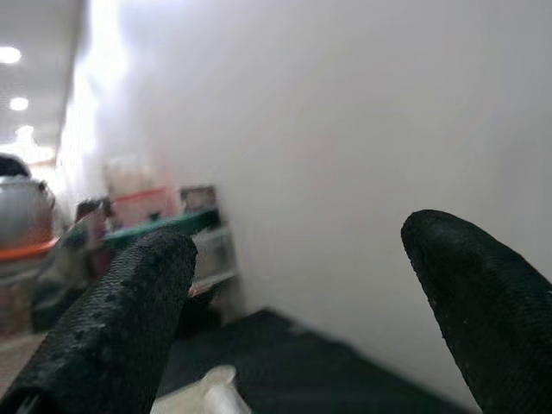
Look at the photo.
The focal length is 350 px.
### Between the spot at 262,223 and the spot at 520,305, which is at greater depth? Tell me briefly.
the spot at 262,223

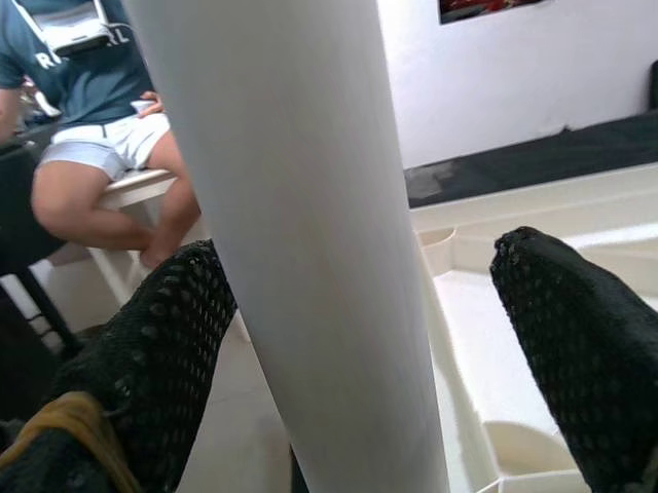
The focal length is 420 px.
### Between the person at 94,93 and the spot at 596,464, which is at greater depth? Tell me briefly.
the person at 94,93

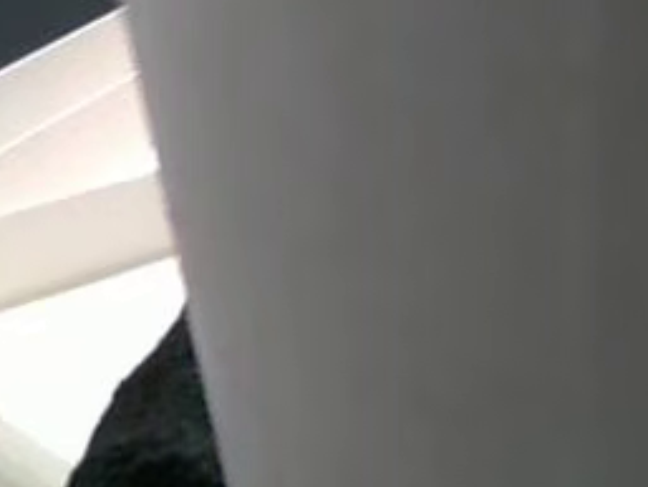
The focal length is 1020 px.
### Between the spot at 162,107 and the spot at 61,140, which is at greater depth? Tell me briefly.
the spot at 61,140

